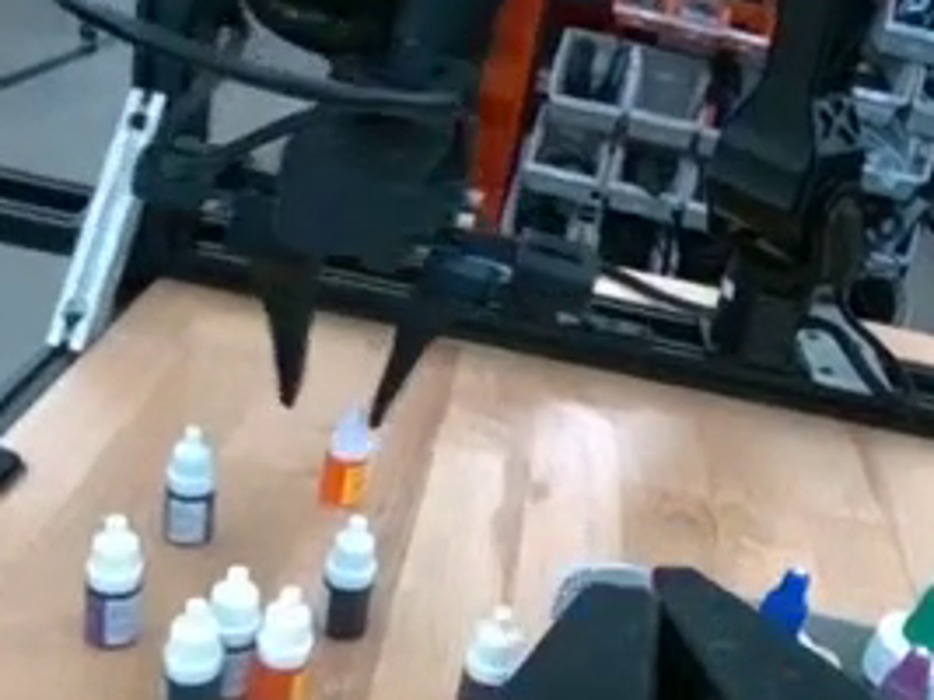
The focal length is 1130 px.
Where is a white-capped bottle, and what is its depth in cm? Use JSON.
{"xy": [120, 565], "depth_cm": 38.0}
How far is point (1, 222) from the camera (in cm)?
66.5
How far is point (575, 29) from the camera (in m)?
2.248
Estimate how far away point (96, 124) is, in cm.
336.5
